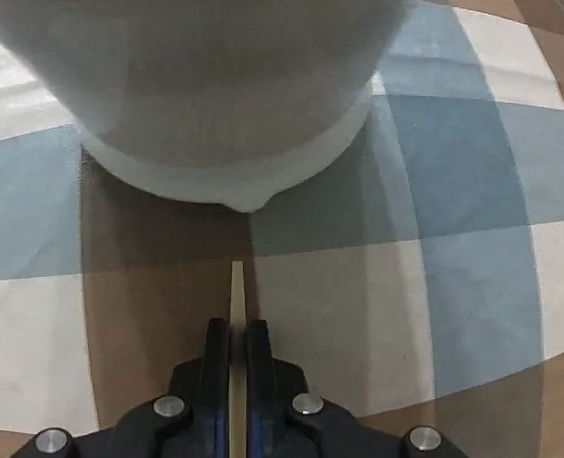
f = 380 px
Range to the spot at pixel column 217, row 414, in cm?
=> 7.8 cm
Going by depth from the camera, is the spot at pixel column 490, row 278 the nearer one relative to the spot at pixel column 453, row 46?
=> yes
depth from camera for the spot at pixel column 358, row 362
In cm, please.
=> 12.8 cm
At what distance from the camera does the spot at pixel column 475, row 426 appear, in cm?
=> 12.8 cm
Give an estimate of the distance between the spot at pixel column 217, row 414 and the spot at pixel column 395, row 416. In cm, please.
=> 8.0 cm
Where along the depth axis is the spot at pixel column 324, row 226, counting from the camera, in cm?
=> 13.6 cm
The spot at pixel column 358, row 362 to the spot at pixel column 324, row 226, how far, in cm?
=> 5.1 cm
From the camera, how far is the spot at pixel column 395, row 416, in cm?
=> 12.5 cm
